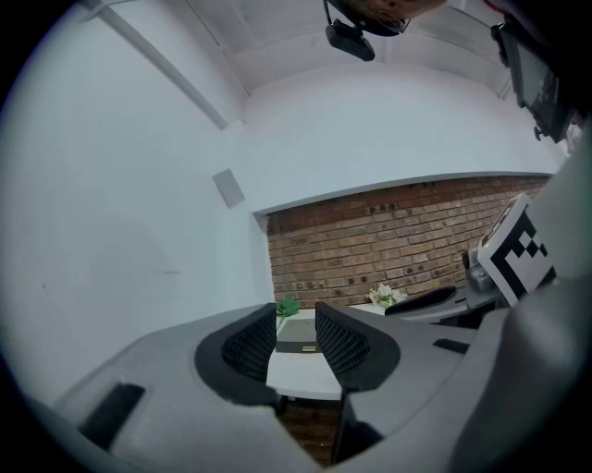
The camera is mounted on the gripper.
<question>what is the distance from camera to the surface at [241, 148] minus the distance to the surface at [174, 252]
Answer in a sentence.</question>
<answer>Taking the surface at [174, 252] as the reference, the surface at [241, 148] is farther away by 39.7 cm.</answer>
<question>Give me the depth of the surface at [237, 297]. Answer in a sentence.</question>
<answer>The estimated depth of the surface at [237, 297] from the camera is 74.0 cm.</answer>
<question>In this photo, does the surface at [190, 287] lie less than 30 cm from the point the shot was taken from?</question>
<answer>No</answer>
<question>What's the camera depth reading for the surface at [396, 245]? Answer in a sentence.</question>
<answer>The depth of the surface at [396, 245] is 74.0 cm.</answer>
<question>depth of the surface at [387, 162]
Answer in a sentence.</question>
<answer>The z-distance from the camera to the surface at [387, 162] is 68.1 cm.</answer>
